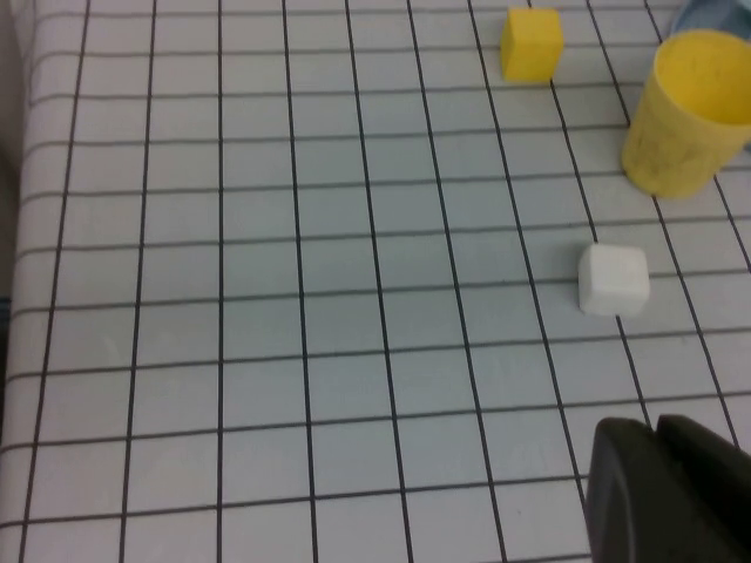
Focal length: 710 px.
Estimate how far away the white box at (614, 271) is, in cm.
52.5
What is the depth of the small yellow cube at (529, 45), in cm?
62.9
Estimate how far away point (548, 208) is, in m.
0.575
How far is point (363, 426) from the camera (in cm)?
47.2
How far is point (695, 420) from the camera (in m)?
0.491
